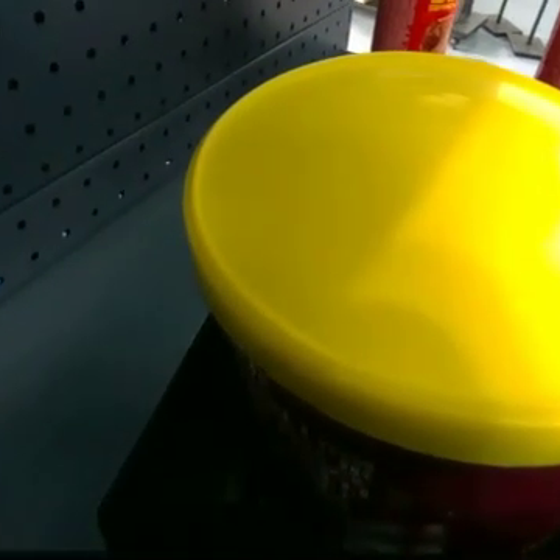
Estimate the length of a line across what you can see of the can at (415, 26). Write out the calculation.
True size ≈ 6.0 cm
Edge pixels: (375, 26), (451, 26)
Apparent size = 451 - 375 = 76 px
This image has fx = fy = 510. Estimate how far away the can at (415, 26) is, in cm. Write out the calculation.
Depth = focal length · true size / apparent size = 510 · 6.0 / 76 = 40.3 cm
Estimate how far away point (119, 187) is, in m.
0.36
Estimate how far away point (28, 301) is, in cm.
30.2
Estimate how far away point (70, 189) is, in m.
0.32
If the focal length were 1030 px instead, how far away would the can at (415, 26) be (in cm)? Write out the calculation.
Depth = focal length · true size / apparent size = 1030 · 6.0 / 76 = 81.3 cm
